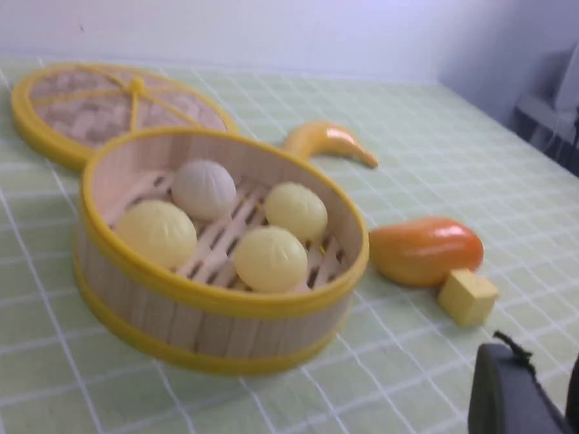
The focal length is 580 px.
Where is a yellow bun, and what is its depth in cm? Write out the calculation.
Location: (155, 228)
Endpoints: (129, 209), (191, 255)
Apparent size = sqrt((191 - 129)^2 + (255 - 209)^2) = 77 px
Actual size: about 5.4 cm
Distance from the camera = focal length * actual size / apparent size = 580 * 5.4 / 77 = 40.7 cm
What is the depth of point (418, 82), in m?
1.159
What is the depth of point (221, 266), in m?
0.448
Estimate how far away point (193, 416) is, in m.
0.366
